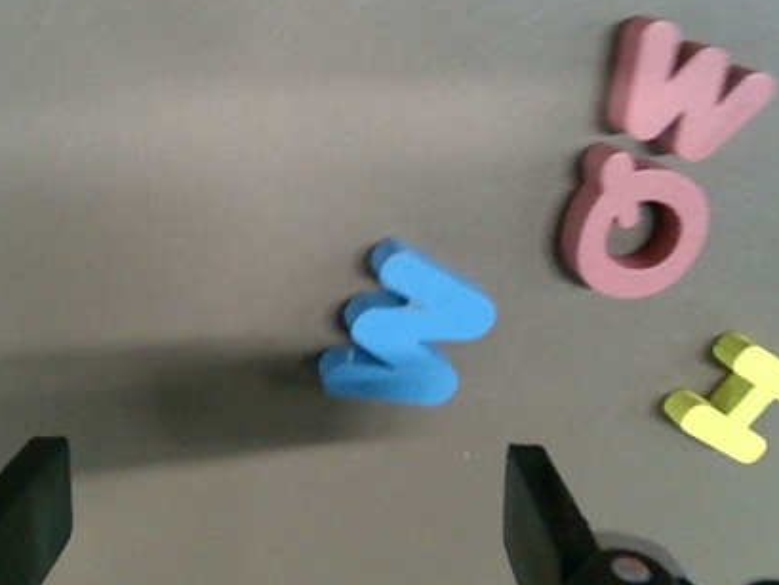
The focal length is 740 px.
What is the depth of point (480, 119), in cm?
16.0
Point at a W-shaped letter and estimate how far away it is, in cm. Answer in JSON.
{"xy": [429, 305], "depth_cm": 16.6}
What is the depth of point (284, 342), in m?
0.172
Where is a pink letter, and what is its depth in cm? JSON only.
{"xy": [619, 181], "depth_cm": 16.3}
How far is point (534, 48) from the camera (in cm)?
15.6
